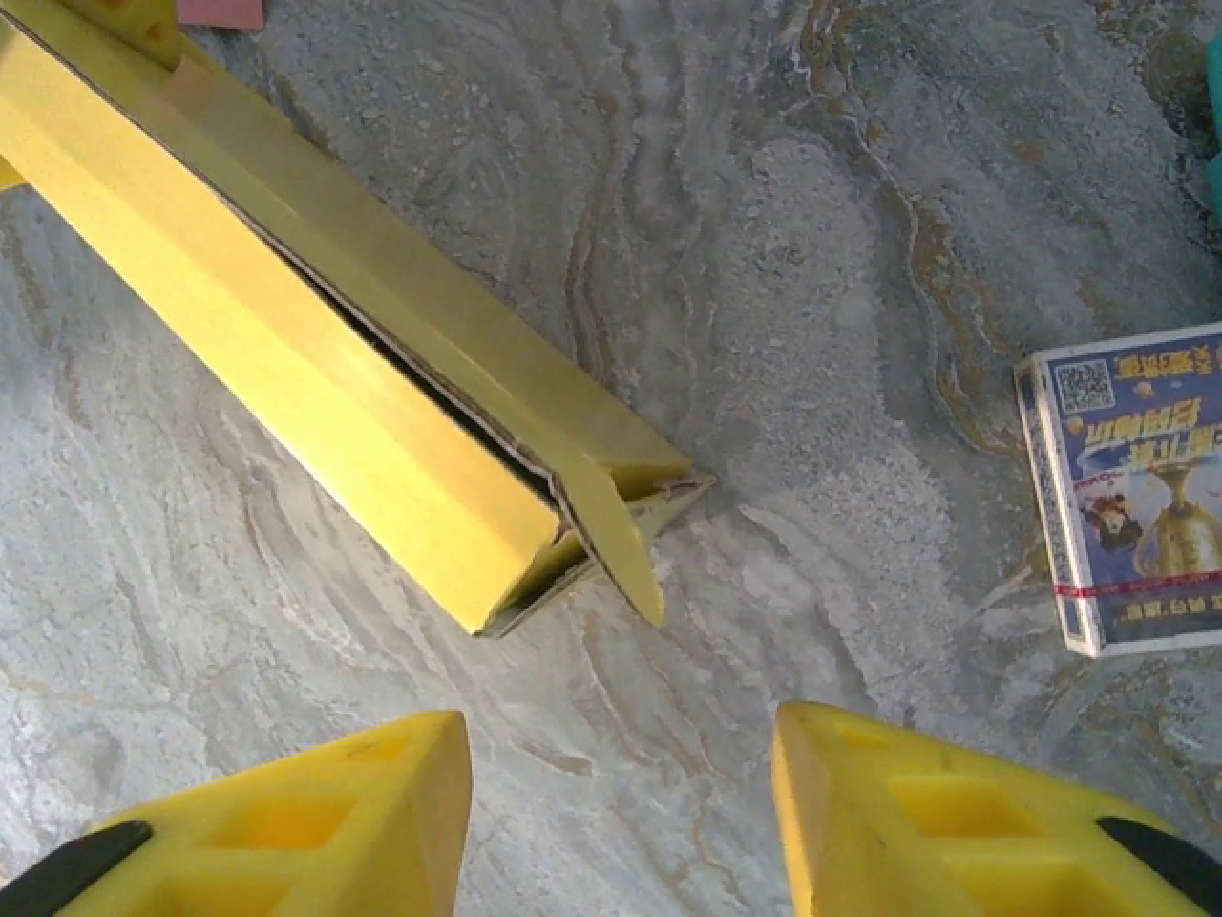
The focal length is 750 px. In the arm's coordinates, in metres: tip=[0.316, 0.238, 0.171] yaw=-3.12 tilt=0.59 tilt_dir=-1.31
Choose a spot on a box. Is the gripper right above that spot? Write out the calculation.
Box: at (1121, 415)
Going straight down, the gripper lands at: (694, 628)
Offset right in the image ≈ 0.124 m
Offset up in the image ≈ 0.061 m
Image right, in the arm's axes = (cos(yaw), sin(yaw)) = (cos(-3.12), sin(-3.12)) = (-1.000, -0.022)
Image up, in the arm's axes = (-sin(yaw), cos(yaw)) = (0.022, -1.000)
Move = offset right × image right + offset up × image up = 0.124 × (-1.000, -0.022) + 0.061 × (0.022, -1.000) = (-0.123, -0.064) m
New position = tip + move = (0.316, 0.238) + (-0.123, -0.064) = (0.193, 0.174) m
Distance to move = √((-0.123)² + (-0.064)²) = 0.139 m
Lined up (within 0.02 m)? 0.139 ≥ 0.02, so no
